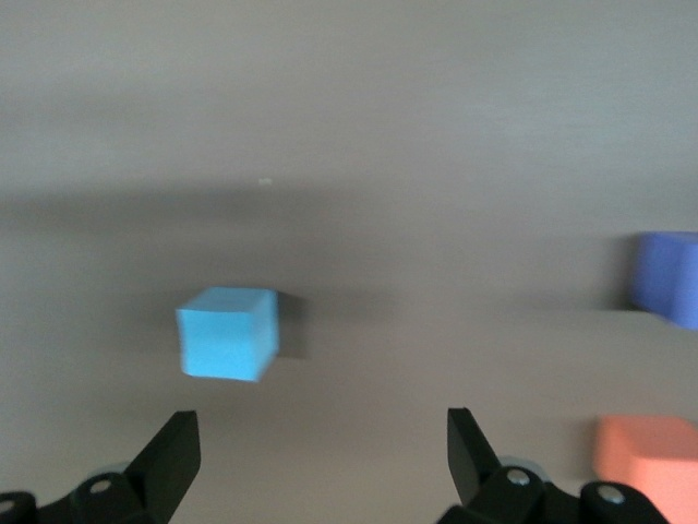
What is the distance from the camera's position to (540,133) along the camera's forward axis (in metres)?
0.33

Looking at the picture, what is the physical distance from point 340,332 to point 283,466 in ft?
0.55

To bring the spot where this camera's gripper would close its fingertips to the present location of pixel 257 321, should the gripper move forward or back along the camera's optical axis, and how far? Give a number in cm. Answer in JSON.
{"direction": "forward", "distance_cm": 17.3}

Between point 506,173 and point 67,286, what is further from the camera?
point 67,286

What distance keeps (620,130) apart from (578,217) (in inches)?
2.80

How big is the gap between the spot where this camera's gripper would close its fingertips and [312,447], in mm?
293

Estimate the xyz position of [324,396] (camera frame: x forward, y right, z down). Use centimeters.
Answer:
(41.1, -2.7, 13.0)

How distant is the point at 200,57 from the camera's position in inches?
13.68

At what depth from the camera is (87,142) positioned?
37.6 cm

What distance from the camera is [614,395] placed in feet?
1.22

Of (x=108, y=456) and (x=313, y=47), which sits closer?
(x=313, y=47)

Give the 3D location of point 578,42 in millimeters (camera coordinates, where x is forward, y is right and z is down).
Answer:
(310, 168, -165)

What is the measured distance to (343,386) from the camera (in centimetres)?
40.6

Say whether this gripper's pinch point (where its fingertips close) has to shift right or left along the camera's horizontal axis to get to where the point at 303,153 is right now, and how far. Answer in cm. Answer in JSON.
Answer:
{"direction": "left", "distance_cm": 3.0}

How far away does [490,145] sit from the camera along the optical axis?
0.34 meters

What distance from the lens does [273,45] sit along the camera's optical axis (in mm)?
339

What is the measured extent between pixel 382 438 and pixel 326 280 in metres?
0.17

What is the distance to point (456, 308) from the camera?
372mm

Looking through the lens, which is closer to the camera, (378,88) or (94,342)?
(378,88)

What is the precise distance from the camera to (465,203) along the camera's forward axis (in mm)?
349

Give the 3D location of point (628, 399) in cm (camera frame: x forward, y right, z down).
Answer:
(36.9, 24.5, 12.0)

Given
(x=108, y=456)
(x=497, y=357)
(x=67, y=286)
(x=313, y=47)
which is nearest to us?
(x=313, y=47)

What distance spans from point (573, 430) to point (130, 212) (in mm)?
454

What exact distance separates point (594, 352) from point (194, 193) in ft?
1.24

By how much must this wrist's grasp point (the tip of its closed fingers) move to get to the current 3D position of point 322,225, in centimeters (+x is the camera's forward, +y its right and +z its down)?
(20.6, -1.5, -9.3)

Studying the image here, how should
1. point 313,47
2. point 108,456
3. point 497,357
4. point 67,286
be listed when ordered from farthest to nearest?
1. point 108,456
2. point 67,286
3. point 497,357
4. point 313,47

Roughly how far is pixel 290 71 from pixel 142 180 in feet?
0.54
